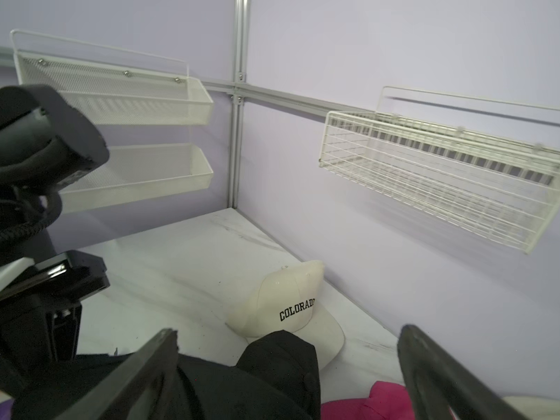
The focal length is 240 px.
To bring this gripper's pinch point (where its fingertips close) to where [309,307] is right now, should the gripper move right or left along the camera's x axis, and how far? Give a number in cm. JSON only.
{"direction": "right", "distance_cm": 5.8}

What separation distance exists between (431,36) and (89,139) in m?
0.482

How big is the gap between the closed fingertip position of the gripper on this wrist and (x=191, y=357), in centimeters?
11.6

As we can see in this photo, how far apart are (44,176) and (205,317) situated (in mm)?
381

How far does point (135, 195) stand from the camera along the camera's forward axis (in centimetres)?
56.5

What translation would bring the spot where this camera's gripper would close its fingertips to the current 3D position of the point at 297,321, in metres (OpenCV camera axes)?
(0.031, 0.154, 0.367)

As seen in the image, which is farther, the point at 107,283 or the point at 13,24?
the point at 13,24

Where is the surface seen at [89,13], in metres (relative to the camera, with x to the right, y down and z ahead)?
(-0.397, -0.382, 0.494)

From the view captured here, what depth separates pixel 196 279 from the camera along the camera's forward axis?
57.0 cm

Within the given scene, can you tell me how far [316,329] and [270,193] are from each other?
16.36 inches

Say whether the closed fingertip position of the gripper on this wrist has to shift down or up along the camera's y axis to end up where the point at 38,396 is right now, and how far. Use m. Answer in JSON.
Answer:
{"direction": "down", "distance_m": 0.065}

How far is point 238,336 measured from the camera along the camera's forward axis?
460mm

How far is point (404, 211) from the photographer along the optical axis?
465mm

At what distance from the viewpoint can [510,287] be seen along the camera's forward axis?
1.200 feet

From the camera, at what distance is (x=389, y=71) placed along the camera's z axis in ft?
1.390

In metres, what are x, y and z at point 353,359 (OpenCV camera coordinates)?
(0.141, 0.264, 0.448)

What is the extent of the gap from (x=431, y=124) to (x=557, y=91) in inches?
5.39

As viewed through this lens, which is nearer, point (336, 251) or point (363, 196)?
point (363, 196)

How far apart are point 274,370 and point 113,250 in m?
0.547

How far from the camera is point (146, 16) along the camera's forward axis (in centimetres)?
55.2

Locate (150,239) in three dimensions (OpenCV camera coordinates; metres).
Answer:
(-0.363, 0.078, 0.675)

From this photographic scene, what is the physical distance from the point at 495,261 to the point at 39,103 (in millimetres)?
578

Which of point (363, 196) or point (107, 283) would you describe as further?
point (363, 196)

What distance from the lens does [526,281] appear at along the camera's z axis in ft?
1.150

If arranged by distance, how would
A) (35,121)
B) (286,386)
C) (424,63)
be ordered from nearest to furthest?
1. (35,121)
2. (286,386)
3. (424,63)

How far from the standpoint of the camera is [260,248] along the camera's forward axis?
2.310 feet

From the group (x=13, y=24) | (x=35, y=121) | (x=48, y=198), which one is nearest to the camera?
(x=35, y=121)
